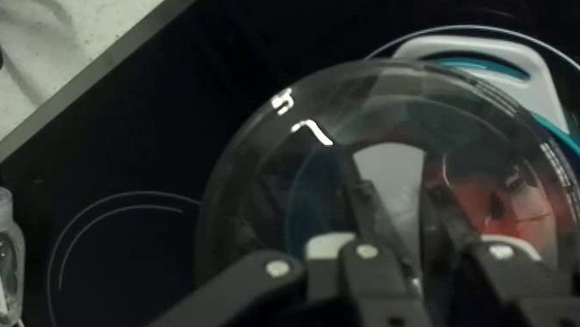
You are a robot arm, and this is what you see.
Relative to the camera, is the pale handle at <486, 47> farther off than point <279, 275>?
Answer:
Yes
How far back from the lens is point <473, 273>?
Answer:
0.126 m
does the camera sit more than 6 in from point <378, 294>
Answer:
No
